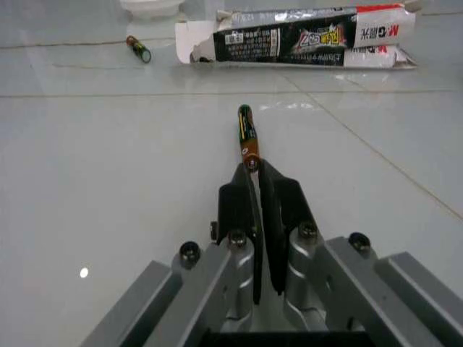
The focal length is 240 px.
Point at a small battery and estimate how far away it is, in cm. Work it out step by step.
Location: (248, 135)
Opposite edges: (243, 104), (253, 171)
Size in the image = sqrt((253 - 243)^2 + (171 - 104)^2) = 68 px
True size: about 4.4 cm
Depth = focal length * true size / size in the image = 240 * 4.4 / 68 = 15.5 cm
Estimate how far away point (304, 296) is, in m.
0.088
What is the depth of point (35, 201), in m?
0.139
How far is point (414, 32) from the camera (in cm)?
24.4
